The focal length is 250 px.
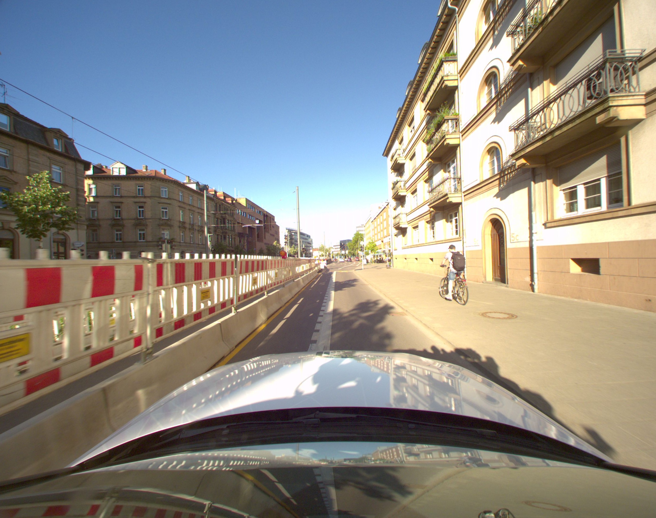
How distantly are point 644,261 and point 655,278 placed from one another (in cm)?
41

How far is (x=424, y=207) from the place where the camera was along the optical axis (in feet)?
63.6

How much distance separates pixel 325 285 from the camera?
13.9m

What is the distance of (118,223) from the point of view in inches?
1575

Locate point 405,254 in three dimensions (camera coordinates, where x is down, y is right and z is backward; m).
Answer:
(-0.35, 7.58, -25.39)

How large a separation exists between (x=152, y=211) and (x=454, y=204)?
45.8m

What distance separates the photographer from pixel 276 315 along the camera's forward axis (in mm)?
6718

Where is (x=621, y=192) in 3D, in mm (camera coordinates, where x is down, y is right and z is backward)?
(-1532, 6919, -5883)

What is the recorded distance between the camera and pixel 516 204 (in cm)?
939

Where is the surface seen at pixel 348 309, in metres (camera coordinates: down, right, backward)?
(1.54, 0.48, -7.36)

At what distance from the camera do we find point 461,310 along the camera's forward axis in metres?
6.36

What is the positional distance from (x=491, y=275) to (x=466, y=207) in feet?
12.5

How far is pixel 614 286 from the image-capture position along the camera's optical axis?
6106mm

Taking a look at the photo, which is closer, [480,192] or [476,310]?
[476,310]

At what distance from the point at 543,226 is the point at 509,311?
13.7 feet

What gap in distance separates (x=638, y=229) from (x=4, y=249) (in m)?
38.8

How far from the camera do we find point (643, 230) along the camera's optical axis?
5.51 metres

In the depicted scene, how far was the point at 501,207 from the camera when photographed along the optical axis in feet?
33.3

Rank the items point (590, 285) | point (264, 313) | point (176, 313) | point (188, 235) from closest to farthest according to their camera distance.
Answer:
1. point (176, 313)
2. point (264, 313)
3. point (590, 285)
4. point (188, 235)

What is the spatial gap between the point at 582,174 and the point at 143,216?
51.3 metres

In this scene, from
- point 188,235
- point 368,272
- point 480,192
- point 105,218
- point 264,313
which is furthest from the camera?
point 188,235

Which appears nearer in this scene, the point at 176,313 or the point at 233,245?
the point at 176,313

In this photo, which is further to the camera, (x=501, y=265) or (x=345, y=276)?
(x=345, y=276)
